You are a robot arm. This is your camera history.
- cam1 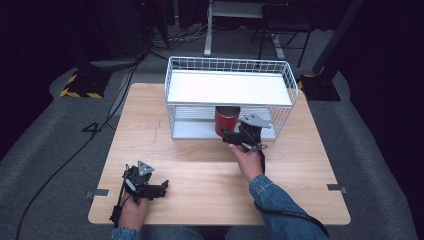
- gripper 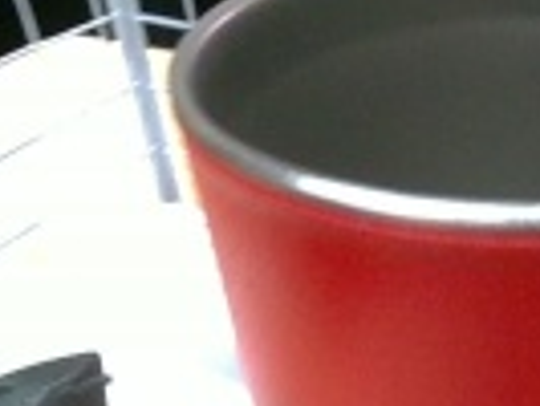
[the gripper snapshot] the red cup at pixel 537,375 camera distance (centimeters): 8.5
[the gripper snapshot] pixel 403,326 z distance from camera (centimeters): 8.7
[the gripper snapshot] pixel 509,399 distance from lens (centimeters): 8.7
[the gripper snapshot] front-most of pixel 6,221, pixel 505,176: pixel 505,176
